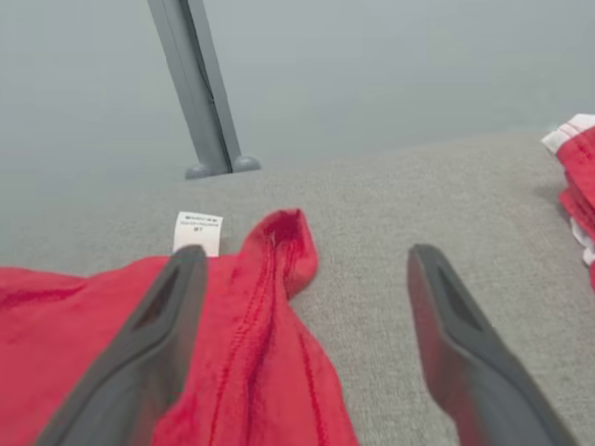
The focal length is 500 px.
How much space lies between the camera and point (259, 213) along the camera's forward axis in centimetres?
32.9

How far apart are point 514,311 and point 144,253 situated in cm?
20.8

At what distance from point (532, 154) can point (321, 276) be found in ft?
0.634

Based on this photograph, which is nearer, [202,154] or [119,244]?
[119,244]

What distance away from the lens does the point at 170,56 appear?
2.150 feet

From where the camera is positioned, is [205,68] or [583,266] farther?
[205,68]

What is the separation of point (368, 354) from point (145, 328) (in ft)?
0.457

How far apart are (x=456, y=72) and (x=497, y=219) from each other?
44.5 centimetres

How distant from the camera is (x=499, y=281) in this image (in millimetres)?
234

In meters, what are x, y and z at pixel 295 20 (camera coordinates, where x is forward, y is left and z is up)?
(0.629, 0.002, 0.254)

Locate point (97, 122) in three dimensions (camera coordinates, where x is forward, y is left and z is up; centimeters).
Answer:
(70.1, 27.9, 14.0)

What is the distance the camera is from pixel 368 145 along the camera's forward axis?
718 millimetres

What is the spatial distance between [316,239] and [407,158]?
0.133 meters

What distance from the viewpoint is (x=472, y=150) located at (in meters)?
0.378

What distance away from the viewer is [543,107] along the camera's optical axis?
689 mm

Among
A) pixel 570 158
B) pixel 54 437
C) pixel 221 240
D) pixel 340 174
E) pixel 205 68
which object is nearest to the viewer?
pixel 54 437

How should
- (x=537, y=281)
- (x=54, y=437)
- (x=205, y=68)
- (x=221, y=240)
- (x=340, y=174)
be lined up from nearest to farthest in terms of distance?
(x=54, y=437) < (x=537, y=281) < (x=221, y=240) < (x=340, y=174) < (x=205, y=68)

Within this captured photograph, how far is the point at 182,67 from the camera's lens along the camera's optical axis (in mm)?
665

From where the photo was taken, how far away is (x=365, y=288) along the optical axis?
0.798 ft

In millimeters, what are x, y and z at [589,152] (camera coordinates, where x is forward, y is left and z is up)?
(261, -151, 37)

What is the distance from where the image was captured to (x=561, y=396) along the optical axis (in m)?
0.180

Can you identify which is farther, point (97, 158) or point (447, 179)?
point (97, 158)

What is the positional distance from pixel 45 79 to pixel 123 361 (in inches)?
27.56
